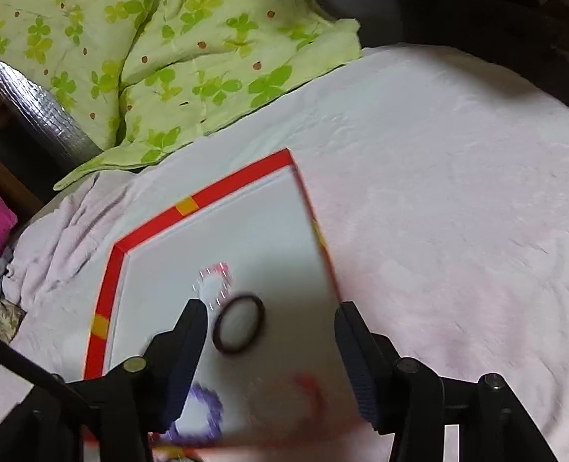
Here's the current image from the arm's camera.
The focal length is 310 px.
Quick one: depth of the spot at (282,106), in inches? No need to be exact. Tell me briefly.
18in.

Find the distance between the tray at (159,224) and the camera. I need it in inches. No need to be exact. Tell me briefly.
Depth: 14in.

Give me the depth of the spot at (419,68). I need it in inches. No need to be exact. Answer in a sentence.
Its depth is about 15in.

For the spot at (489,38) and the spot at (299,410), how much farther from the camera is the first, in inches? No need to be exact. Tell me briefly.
Around 12in deeper.

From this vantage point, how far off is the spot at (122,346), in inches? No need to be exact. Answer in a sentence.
That's 11in.

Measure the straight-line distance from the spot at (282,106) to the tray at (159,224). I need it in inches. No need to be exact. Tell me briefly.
Looks like 11in.

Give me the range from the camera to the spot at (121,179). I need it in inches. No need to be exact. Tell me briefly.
Around 23in.

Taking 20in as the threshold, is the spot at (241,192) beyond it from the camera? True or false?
False

